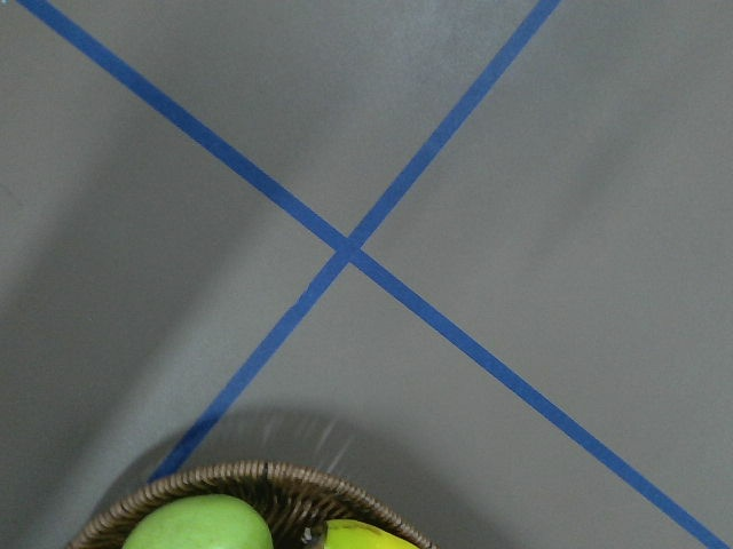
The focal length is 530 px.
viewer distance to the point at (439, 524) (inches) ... 13.3
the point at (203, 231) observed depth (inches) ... 11.8
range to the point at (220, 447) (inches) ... 12.3
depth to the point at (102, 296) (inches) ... 11.7
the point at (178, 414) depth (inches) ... 12.1
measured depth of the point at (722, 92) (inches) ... 13.2
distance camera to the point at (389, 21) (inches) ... 11.9
